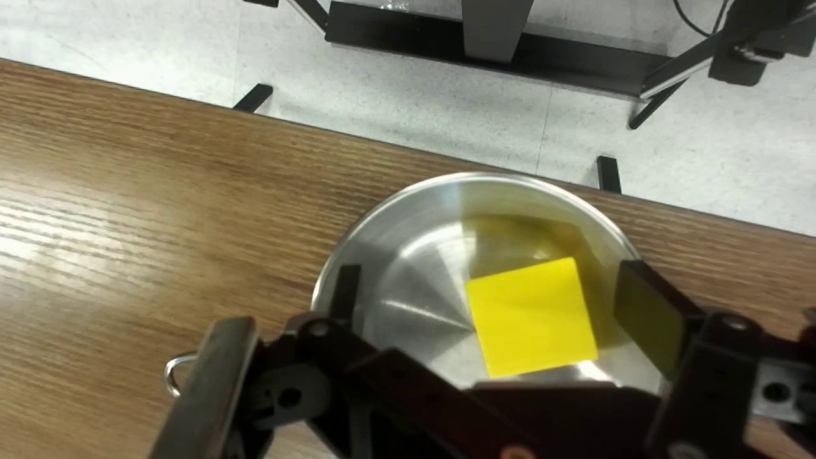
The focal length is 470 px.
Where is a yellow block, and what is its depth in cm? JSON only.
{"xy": [532, 318], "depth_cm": 17.4}
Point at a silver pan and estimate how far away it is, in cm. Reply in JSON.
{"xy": [401, 264], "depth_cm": 20.0}
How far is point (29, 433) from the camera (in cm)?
24.5
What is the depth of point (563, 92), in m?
0.860
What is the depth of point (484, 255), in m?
0.194
